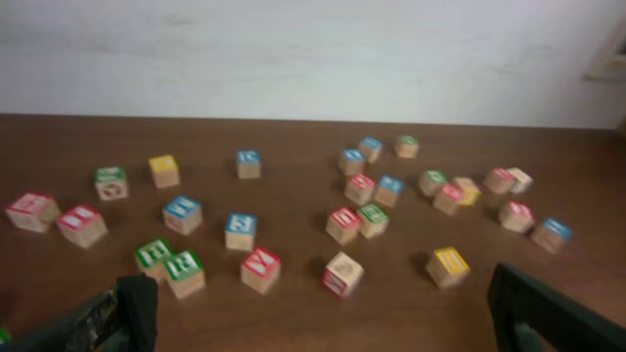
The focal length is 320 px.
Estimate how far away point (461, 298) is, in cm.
37.6
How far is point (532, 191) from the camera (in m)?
0.577
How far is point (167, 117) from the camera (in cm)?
58.6
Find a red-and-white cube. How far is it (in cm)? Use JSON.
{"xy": [33, 211], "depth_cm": 34.7}
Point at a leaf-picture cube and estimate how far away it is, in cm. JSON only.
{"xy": [183, 210], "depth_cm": 37.7}
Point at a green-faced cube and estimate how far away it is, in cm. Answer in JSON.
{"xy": [111, 185], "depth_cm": 40.1}
